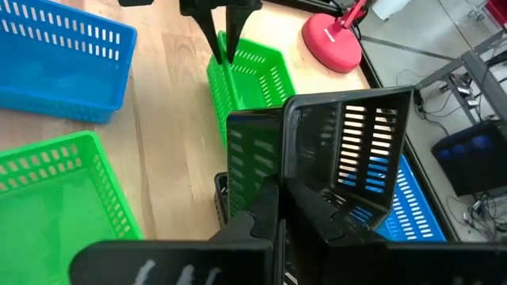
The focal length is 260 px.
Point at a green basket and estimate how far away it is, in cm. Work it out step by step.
Position in the image: (250, 83)
Opposite edges: (212, 90), (287, 71)
Span in the image = sqrt((287 - 212)**2 + (90 - 71)**2) = 77 px
True span ~ 11.3 cm
Depth = focal length * true span / span in the image = 260 * 11.3 / 77 = 38.2 cm
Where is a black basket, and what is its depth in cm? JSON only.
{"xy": [325, 141], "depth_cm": 21.4}
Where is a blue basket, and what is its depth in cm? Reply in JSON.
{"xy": [67, 47], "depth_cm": 29.0}
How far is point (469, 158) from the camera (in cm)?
197.6
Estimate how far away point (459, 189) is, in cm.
206.4
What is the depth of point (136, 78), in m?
0.323
